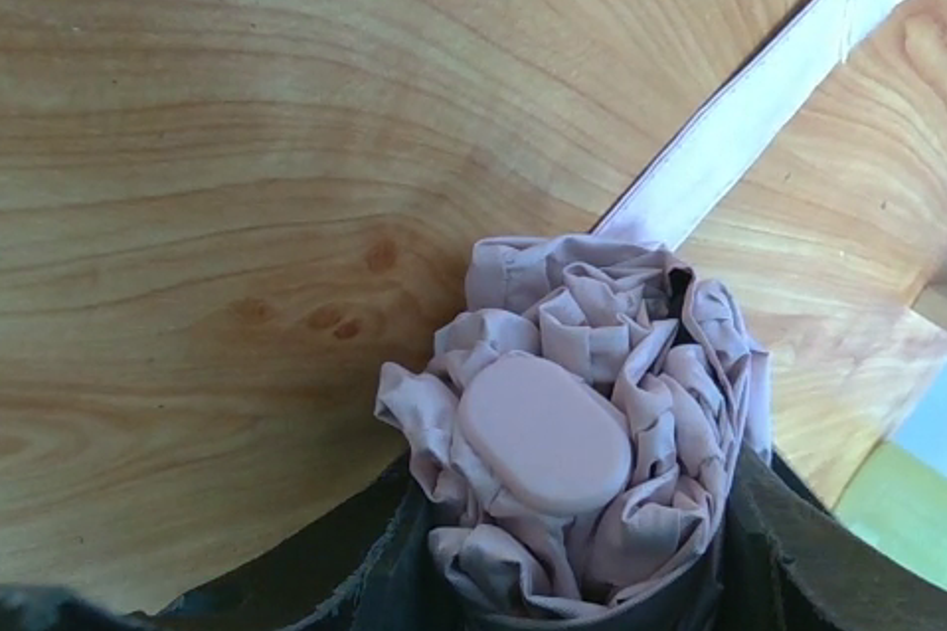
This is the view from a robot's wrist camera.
- Q: how far are the fingertips from the pink end cap at pixel (540, 432), in cm? Just the number.
= 4.5
- how much further forward from fingertips to the pink closing strap at pixel (781, 66)
Answer in cm. Just the number.
= 6.6
- am i left of the pink closing strap at pixel (781, 66)
= yes
